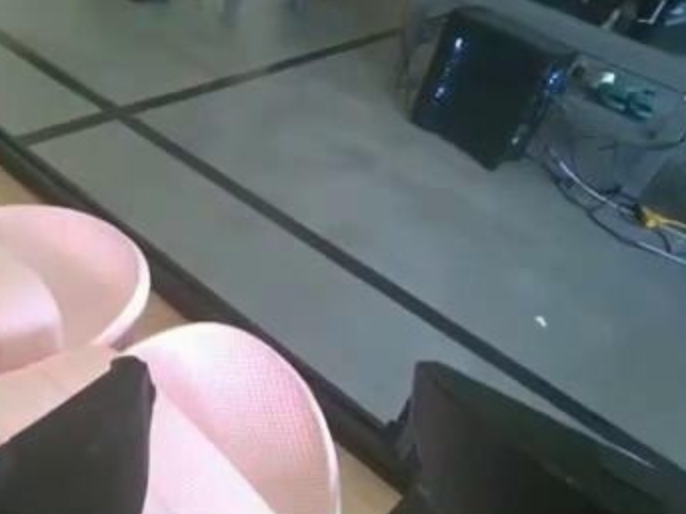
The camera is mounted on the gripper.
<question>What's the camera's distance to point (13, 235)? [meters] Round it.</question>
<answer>0.22 m.</answer>
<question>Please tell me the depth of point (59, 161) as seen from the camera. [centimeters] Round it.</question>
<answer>202 cm.</answer>
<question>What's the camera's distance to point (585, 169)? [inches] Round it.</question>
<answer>118 in.</answer>
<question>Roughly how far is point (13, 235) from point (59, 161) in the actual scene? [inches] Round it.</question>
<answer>79 in.</answer>
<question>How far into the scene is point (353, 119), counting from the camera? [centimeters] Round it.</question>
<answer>286 cm.</answer>
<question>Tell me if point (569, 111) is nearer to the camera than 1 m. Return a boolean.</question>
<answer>False</answer>
